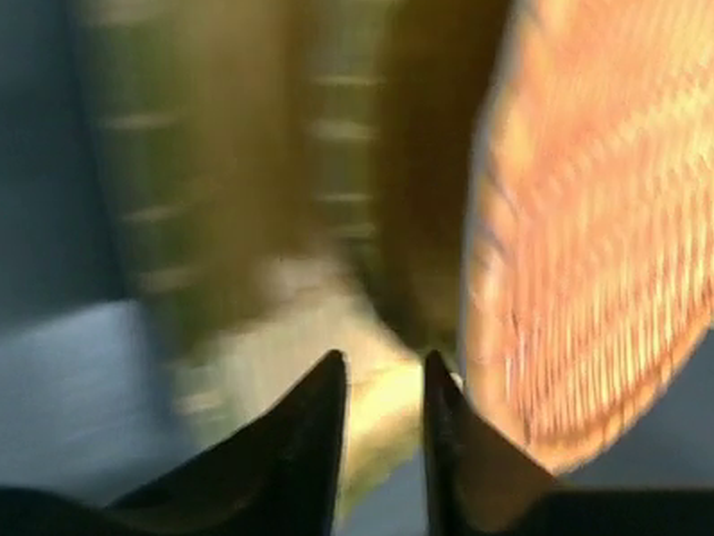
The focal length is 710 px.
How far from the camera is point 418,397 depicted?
19.0 centimetres

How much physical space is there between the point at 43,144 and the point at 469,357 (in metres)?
0.086

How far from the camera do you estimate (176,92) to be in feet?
0.384

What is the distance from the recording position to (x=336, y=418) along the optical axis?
0.129 metres

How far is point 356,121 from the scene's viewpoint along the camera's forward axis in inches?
5.16

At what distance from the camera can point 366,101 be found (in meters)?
0.130

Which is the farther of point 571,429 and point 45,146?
point 571,429

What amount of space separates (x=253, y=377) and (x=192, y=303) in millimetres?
25

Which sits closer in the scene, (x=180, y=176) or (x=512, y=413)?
(x=180, y=176)

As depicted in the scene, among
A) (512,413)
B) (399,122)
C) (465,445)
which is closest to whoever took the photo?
(465,445)

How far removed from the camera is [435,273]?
0.150 meters

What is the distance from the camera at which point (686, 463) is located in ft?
1.049

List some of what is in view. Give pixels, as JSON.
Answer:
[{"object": "yellow woven disc", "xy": [661, 147]}]

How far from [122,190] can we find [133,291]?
2.1cm

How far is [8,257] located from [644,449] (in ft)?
0.978

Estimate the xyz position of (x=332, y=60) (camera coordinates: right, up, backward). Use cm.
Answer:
(-0.4, 3.7, -12.7)

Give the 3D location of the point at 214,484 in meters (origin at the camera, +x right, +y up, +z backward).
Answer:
(-0.016, -0.024, -0.080)

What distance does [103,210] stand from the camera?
12.8 centimetres
